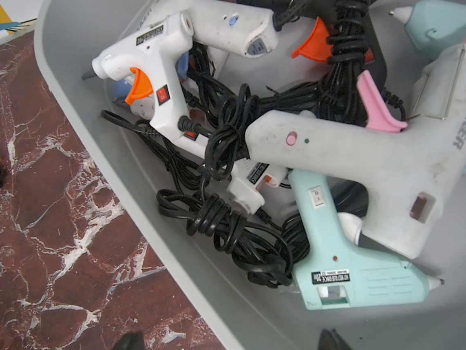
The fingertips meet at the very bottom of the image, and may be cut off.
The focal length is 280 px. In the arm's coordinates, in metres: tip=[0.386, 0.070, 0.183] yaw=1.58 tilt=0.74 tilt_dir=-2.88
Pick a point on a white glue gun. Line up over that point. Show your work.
White glue gun: pixel (408, 166)
Going straight down, the gripper lands at: (267, 299)
Error right in the picture ≈ 0.099 m
Error up in the picture ≈ 0.084 m
Picture right, in the arm's axes = (cos(yaw), sin(yaw)) = (cos(1.58), sin(1.58)) = (-0.009, 1.000)
Picture up, in the arm's axes = (-sin(yaw), cos(yaw)) = (-1.000, -0.009)
Move = error right * picture right + error up * picture up = 0.099 * (-0.009, 1.000) + 0.084 * (-1.000, -0.009) = (-0.085, 0.098) m
Target = tip + move = (0.386, 0.070) + (-0.085, 0.098) = (0.301, 0.168) m
Distance to move = sqrt((-0.085)^2 + 0.098^2) = 0.130 m
Lined up before moving (within 0.02 m)? 0.130 >= 0.02, so no
